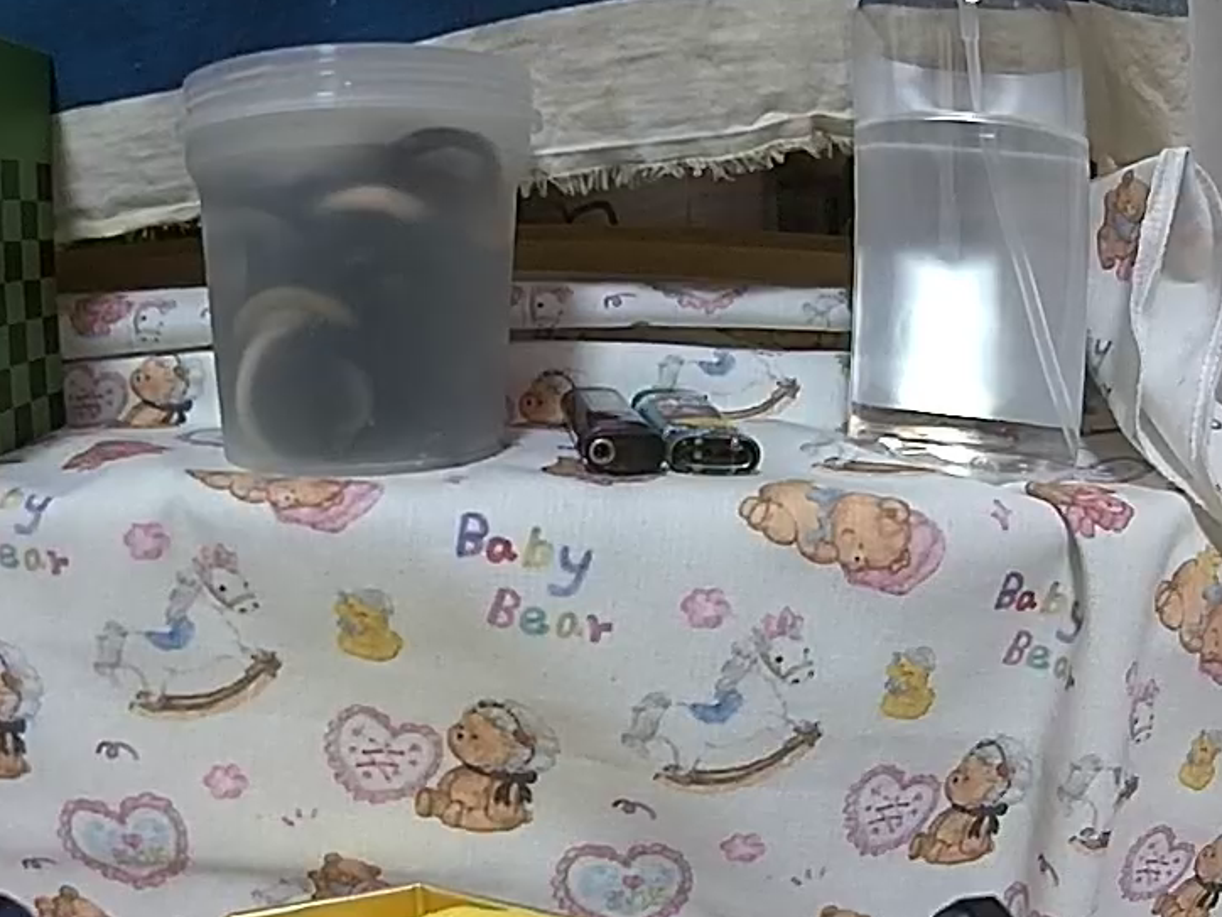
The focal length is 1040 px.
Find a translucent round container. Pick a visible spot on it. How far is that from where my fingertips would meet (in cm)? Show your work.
Where the fingertips would meet: pixel (495, 888), depth: about 12.9 cm
Translucent round container: pixel (356, 176), depth: about 22.7 cm
Forward = object depth - fingertip depth = 22.7 - 12.9 = 9.8 cm
Right of the fingertips: about -3.1 cm
Down from the fingertips: about -13.6 cm
Total distance = sqrt(forward^2 + right^2 + down^2) = sqrt(9.8^2 + (-3.1)^2 + (-13.6)^2) = 17.0 cm
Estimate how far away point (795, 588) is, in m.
0.230
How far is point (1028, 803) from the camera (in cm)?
24.7
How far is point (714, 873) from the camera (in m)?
0.255
